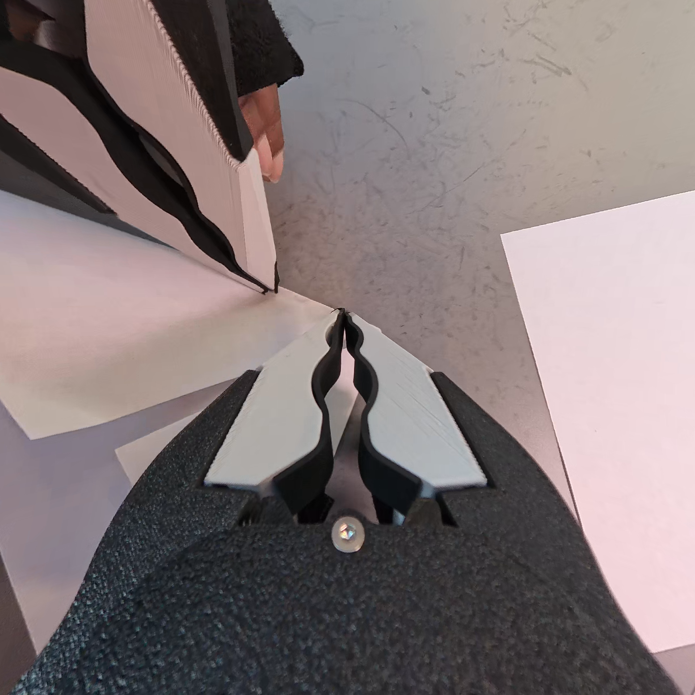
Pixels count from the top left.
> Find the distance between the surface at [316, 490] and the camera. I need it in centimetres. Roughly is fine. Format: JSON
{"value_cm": 7}
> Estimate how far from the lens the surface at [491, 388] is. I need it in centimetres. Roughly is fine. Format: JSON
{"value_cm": 15}
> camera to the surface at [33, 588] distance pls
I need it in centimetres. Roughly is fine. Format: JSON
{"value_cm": 14}
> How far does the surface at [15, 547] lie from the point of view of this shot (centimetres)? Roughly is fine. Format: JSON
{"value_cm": 15}
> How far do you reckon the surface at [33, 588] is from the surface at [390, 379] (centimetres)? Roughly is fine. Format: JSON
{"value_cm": 21}
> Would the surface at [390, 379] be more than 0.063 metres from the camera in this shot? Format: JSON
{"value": true}
